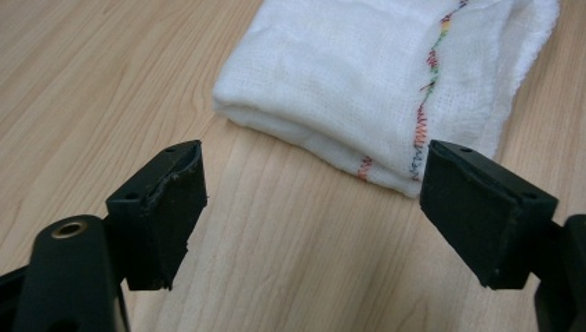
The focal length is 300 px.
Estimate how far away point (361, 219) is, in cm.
14.1
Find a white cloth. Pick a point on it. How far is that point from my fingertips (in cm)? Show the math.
Where the fingertips would meet: pixel (306, 153), depth ≈ 10.8 cm
White cloth: pixel (362, 78), depth ≈ 14.0 cm
Forward = object depth - fingertip depth = 14.0 - 10.8 = 3.2 cm
Right of the fingertips ≈ 2.8 cm
Down from the fingertips ≈ -3.6 cm
Distance = √(forward² + right² + down²) = √(3.2² + 2.8² + (-3.6)²) = 5.6 cm
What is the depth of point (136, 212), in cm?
6.8
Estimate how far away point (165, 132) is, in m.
0.186
